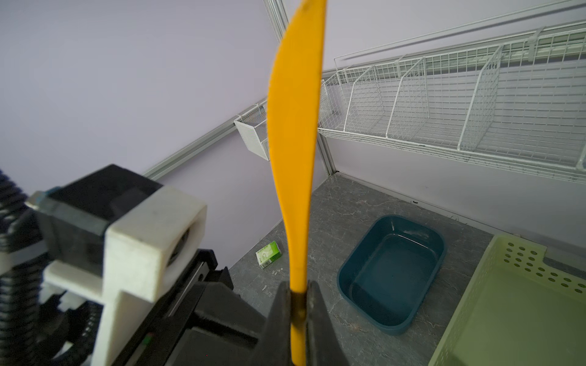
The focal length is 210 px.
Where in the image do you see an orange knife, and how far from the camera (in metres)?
[294, 127], 0.060 metres

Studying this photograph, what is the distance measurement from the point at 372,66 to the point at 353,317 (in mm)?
541

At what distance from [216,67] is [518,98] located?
0.678 m

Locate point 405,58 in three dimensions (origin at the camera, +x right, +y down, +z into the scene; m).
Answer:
(0.238, -0.239, 0.447)

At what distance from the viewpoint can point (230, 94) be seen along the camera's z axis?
631mm

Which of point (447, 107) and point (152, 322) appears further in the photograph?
point (447, 107)

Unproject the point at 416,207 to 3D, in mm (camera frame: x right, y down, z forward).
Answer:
(357, 86, 612)

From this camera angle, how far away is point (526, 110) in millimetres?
349

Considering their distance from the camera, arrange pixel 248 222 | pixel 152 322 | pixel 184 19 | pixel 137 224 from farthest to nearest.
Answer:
pixel 248 222, pixel 184 19, pixel 152 322, pixel 137 224

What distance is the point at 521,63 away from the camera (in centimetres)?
31.8

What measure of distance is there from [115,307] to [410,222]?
564 millimetres

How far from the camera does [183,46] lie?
53.9 centimetres

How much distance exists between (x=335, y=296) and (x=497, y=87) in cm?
52.0

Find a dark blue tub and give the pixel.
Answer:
(393, 272)

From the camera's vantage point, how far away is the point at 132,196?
8.2 centimetres

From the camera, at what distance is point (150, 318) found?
0.380ft

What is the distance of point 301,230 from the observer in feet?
0.240

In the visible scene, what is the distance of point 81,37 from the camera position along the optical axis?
0.438m

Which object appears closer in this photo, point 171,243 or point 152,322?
point 171,243
